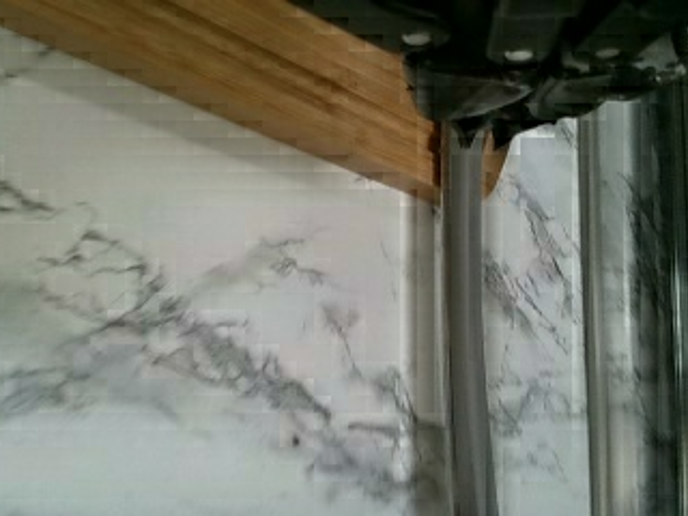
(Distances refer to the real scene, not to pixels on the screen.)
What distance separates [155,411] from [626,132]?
317mm

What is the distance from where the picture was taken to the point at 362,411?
281 mm

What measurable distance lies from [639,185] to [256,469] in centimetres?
29.0

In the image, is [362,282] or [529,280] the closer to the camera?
[362,282]

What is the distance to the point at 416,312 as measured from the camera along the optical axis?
11.88 inches

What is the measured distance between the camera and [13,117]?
0.702 ft

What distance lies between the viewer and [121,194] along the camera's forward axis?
23.1 cm

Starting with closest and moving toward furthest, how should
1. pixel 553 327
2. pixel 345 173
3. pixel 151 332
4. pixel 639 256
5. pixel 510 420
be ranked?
pixel 151 332 → pixel 345 173 → pixel 510 420 → pixel 553 327 → pixel 639 256

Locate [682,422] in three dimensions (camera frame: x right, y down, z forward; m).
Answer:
(0.194, 0.095, 0.377)

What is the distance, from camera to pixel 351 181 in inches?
11.30

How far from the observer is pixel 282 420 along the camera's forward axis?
25.9 centimetres

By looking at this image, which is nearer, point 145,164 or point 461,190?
point 145,164

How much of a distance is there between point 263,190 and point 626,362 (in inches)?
9.82

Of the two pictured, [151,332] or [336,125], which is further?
[336,125]

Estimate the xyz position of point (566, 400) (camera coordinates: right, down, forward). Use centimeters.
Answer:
(12.1, 7.8, 35.7)

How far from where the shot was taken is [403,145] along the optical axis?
28.0 centimetres

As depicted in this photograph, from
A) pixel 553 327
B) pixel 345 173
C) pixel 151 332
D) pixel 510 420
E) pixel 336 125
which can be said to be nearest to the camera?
pixel 151 332

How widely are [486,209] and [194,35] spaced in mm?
169

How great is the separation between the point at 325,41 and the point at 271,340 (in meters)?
0.119

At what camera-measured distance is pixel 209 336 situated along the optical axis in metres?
0.246

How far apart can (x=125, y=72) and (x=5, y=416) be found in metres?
0.118

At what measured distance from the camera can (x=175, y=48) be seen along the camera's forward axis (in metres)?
0.229

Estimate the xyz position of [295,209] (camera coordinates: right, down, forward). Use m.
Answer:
(-0.020, -0.020, 0.271)
